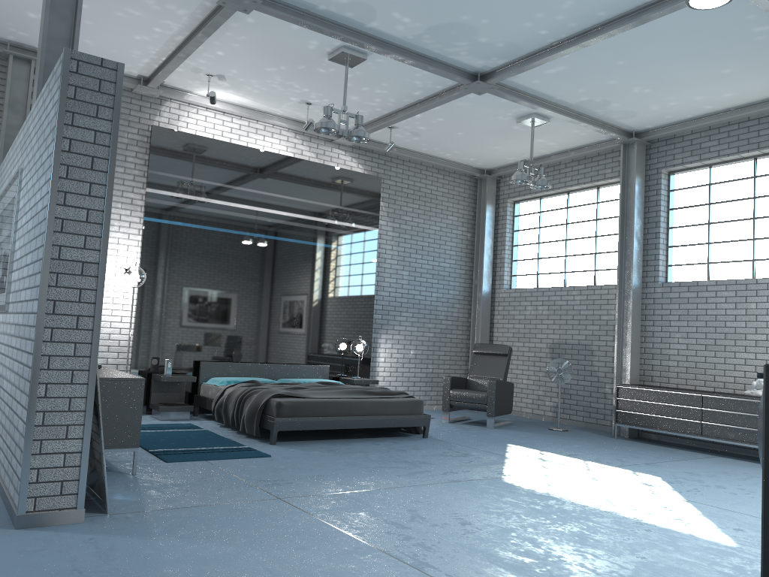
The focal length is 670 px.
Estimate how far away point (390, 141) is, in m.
9.168
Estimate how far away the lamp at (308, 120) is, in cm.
850.5
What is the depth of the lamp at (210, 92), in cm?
776.8
